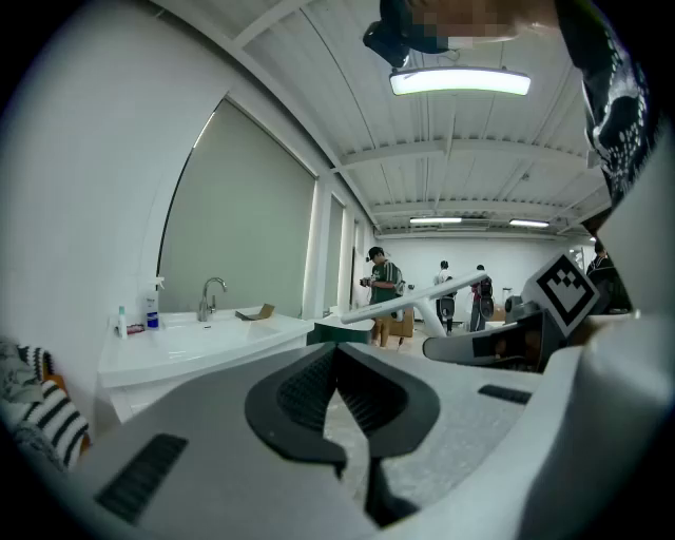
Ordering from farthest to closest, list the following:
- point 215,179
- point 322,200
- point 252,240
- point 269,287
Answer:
point 322,200 → point 269,287 → point 252,240 → point 215,179

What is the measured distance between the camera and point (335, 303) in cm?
287.5

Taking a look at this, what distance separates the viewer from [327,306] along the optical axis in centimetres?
261.3

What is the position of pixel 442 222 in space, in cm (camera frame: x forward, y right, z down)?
(335.0, 251.6, -112.6)

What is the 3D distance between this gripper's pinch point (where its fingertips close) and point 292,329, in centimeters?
80.4

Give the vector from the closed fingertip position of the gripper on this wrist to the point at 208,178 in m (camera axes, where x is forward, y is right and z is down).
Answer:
(0.756, -0.941, -0.702)

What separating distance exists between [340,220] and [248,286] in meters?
2.099

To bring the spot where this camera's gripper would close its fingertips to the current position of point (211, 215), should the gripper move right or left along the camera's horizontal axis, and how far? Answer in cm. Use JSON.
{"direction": "left", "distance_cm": 91.9}

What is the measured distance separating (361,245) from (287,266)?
2.178 meters

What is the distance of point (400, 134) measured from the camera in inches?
61.83

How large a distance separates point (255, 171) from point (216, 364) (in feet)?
4.966

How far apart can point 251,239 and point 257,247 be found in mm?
95

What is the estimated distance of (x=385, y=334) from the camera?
2179 mm

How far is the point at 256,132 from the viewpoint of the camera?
1145mm

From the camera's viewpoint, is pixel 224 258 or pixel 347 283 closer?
pixel 224 258

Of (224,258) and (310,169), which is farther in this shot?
(310,169)

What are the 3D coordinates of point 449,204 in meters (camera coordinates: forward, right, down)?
(2.839, 2.378, -1.376)

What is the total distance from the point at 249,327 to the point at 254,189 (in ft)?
3.834

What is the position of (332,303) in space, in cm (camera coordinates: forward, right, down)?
(278.1, -9.2, 61.6)

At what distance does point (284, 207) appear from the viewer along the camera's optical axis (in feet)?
5.344

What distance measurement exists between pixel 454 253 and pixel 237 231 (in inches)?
175.15

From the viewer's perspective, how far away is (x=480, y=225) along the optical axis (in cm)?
311.2

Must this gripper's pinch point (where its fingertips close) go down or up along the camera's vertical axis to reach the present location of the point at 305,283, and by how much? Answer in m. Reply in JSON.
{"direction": "down", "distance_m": 0.137}

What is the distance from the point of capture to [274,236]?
60.53 inches

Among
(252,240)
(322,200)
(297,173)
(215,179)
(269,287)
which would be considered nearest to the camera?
(215,179)

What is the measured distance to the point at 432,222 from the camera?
10.346 feet
